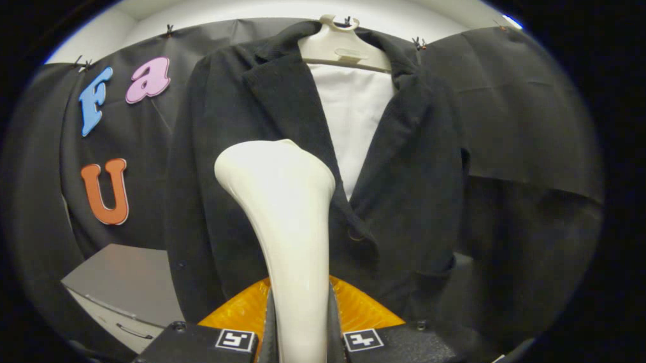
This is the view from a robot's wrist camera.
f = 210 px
For this image, determine the depth of the spot at (246,204).
12.0 centimeters.
For this image, determine the depth of the white shirt located at (353,117).
22.2 centimeters.
For this image, determine the depth of the cream-white garment steamer located at (289,232).
11.3 centimeters.
For this image, determine the depth of the black jacket located at (408,174).
22.1 centimeters.
